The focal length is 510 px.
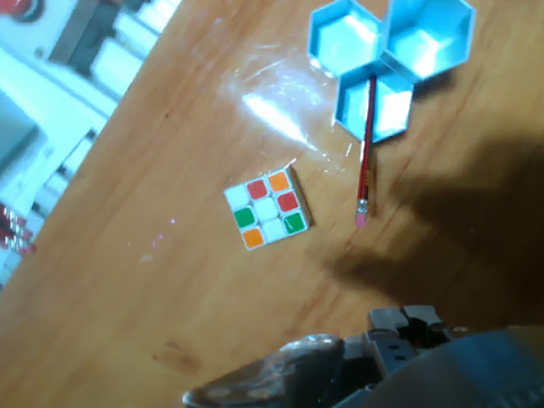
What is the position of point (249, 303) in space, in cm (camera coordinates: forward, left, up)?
(49.5, 2.1, -9.5)

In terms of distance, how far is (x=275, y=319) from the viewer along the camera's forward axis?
19.46 inches

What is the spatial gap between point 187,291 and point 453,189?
0.882 feet

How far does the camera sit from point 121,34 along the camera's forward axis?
1.567ft

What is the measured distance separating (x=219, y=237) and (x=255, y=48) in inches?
6.96

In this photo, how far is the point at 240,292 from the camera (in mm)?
495

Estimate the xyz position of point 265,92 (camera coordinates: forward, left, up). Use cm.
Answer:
(46.8, 0.5, 10.1)

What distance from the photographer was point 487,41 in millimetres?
440

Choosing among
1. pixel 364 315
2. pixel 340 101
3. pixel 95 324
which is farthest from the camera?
pixel 95 324

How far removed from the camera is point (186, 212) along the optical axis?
490 millimetres

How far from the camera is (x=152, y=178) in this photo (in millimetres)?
490

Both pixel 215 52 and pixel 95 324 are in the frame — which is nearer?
pixel 215 52

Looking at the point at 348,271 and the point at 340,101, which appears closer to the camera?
the point at 340,101

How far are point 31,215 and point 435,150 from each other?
0.385 metres

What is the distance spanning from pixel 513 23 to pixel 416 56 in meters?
0.088

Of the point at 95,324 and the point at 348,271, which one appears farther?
the point at 95,324

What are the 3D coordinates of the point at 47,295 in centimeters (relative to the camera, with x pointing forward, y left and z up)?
(51.7, 21.7, -8.8)

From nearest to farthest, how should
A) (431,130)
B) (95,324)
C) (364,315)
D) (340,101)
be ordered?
(340,101), (431,130), (364,315), (95,324)

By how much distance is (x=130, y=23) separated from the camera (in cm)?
47.5

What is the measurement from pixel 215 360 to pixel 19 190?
0.246m

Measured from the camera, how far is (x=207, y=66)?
0.471 meters

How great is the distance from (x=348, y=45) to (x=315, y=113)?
0.066 m

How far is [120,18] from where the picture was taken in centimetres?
47.6
